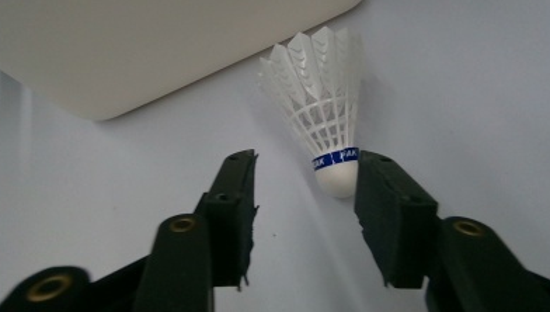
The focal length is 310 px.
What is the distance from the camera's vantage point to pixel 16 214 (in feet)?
0.671

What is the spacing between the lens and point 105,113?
8.23 inches

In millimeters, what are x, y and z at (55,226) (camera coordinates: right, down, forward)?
(-140, 45, 194)

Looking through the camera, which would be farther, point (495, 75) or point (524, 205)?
point (495, 75)

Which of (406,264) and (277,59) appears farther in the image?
(277,59)

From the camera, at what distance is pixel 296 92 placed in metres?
0.160

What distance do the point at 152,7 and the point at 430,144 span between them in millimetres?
170

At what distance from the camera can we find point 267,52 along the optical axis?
0.225 meters

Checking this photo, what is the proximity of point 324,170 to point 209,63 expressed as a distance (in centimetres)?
10.9

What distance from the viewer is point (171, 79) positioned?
205 mm

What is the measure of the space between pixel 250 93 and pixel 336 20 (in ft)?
0.286

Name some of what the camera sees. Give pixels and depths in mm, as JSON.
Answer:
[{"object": "bin", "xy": [153, 40], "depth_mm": 175}]

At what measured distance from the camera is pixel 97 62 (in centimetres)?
17.4

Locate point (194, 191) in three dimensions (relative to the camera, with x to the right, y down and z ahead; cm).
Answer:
(-4.9, 2.2, 18.7)

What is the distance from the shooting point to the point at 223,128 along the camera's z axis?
0.668ft

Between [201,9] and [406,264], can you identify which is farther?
[201,9]

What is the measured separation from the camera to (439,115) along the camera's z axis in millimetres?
180

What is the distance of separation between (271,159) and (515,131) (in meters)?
0.139
